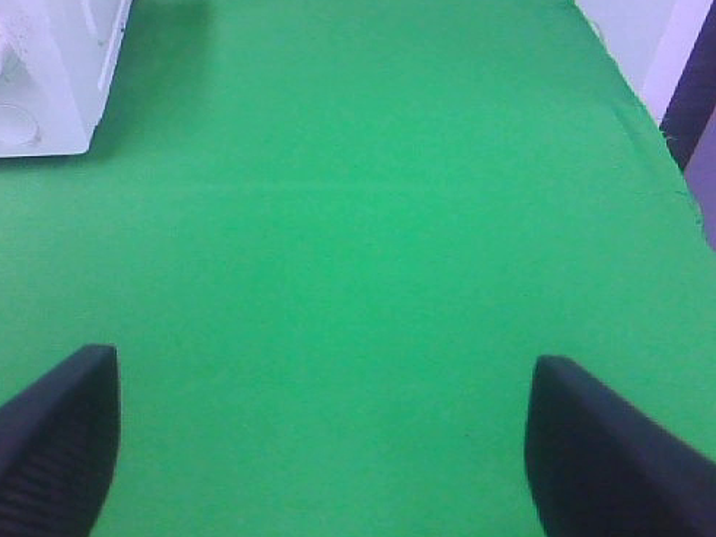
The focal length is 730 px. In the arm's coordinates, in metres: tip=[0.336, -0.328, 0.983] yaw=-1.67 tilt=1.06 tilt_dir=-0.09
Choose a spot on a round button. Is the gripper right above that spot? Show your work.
Round button: pixel (12, 124)
Where the gripper would land: below the image
Error right in the image ≈ -0.210 m
Error up in the image ≈ 0.312 m
Image right, in the arm's axes = (cos(yaw), sin(yaw)) = (cos(-1.67), sin(-1.67)) = (-0.099, -0.995)
Image up, in the arm's axes = (-sin(yaw), cos(yaw)) = (0.995, -0.099)
Move = error right · image right + error up · image up = -0.210 · (-0.099, -0.995) + 0.312 · (0.995, -0.099) = (0.331, 0.178) m
Target = tip + move = (0.336, -0.328) + (0.331, 0.178) = (0.667, -0.150) m
Distance to move = √(0.331² + 0.178²) = 0.376 m
Lined up (within 0.02 m)? 0.376 ≥ 0.02, so no
